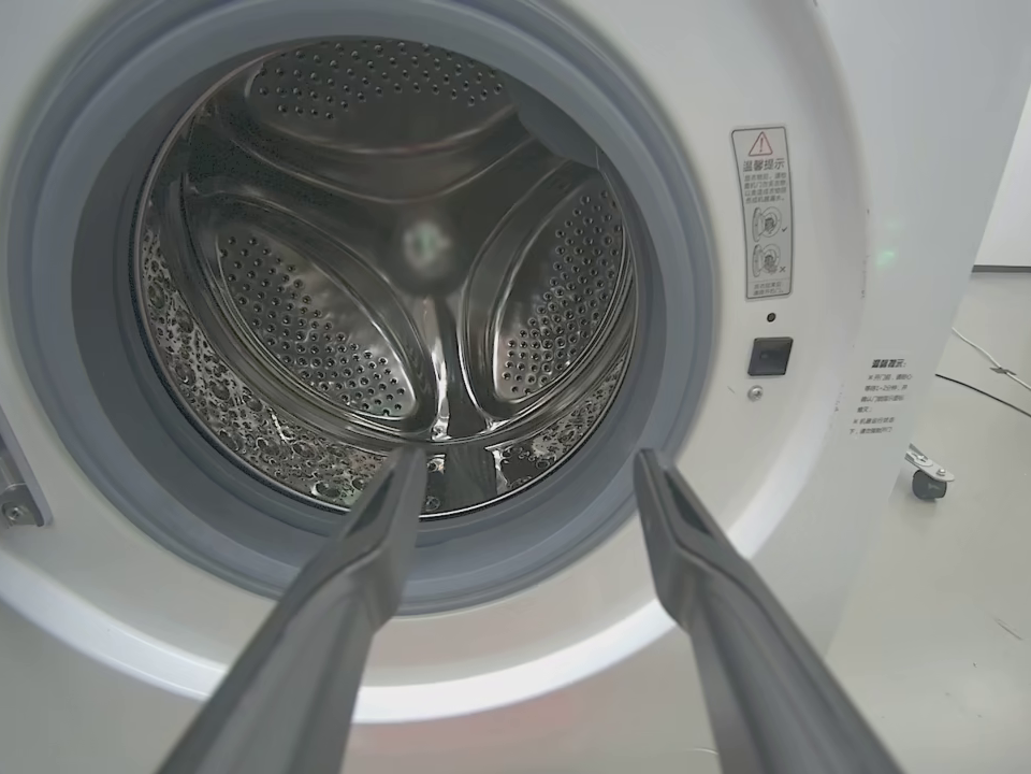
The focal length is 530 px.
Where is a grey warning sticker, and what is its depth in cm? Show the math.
Pixel: (759, 143)
Endpoints: (758, 127), (774, 296)
Size in pixels = √((774 - 758)² + (296 - 127)²) = 170 px
Real size ≈ 6.8 cm
Distance from the camera = focal length · real size / size in pixels = 530 · 6.8 / 170 = 21.2 cm
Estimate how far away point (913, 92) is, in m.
0.181
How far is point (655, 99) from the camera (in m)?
0.192
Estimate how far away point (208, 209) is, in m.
0.502
